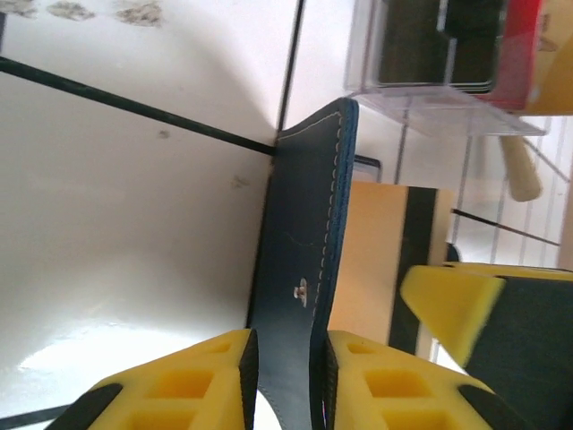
camera range to the surface at <37, 169>: 10.0 cm
distance camera to the surface at <380, 58>: 18.8 cm
the surface at <47, 304> camera distance: 10.5 cm
